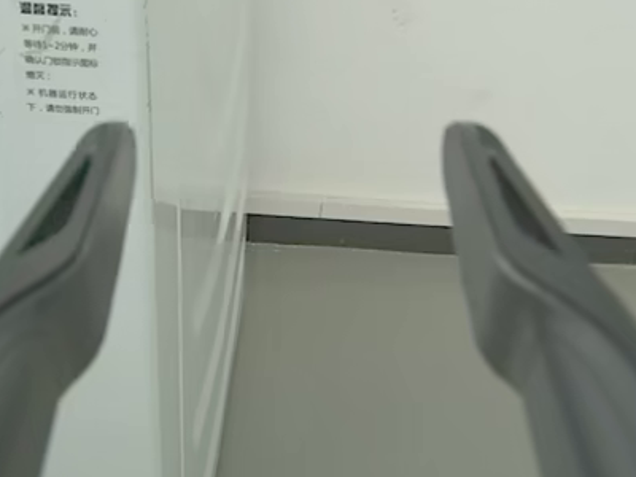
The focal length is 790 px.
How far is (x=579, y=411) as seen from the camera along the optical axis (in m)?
0.079

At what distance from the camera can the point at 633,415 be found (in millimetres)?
75

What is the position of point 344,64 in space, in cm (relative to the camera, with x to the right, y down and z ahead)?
(3.3, -21.6, 95.7)

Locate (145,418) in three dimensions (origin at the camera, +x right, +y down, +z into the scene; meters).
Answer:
(-0.086, 0.088, 0.404)

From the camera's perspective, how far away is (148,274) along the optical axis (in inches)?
13.86

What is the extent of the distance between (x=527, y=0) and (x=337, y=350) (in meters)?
0.462

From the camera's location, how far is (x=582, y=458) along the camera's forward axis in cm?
7.6

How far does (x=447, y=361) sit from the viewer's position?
3.016 feet

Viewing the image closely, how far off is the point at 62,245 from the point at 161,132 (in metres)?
0.257

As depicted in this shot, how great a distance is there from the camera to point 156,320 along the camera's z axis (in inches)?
14.75

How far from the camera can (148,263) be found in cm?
34.8

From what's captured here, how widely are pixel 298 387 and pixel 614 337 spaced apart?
0.813 m

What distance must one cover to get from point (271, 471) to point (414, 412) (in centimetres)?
16.5

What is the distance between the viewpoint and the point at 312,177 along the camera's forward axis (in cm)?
104.7

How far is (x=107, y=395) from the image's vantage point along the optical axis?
39.4cm

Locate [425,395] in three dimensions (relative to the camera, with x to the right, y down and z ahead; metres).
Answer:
(0.112, 0.162, 0.878)
